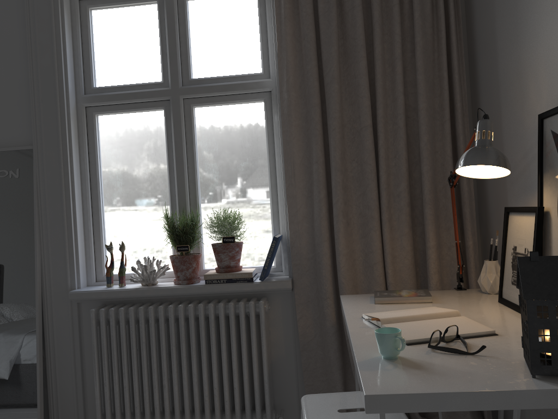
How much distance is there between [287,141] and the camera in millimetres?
2236

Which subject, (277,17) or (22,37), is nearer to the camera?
(277,17)

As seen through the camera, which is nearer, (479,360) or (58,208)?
(479,360)

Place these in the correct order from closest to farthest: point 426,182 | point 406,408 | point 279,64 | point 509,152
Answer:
point 406,408 → point 509,152 → point 426,182 → point 279,64

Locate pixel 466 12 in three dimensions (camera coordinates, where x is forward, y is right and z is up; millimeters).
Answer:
(2256, 874, 912)

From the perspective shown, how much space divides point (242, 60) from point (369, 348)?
172 cm

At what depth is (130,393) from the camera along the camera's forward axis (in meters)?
2.30

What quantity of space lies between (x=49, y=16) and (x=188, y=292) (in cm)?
154

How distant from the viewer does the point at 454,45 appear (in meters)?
2.14

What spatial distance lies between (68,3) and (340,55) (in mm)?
1429

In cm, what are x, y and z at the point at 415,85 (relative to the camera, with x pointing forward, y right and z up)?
(222, 63, 56)

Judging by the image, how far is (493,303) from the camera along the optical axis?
1681 millimetres

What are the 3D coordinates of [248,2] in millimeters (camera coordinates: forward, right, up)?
(2473, -155, 1050)

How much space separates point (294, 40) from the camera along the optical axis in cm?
225

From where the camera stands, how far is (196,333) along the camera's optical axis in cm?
228

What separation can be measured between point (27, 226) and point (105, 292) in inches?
20.7

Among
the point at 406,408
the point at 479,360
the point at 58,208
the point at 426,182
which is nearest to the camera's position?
the point at 406,408

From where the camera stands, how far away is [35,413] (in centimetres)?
232

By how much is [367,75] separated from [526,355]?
1.46 m

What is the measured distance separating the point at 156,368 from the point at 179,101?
130cm

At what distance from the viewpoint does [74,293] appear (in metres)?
2.33

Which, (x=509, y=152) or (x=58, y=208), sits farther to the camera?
(x=58, y=208)

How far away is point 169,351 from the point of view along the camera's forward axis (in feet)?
7.63
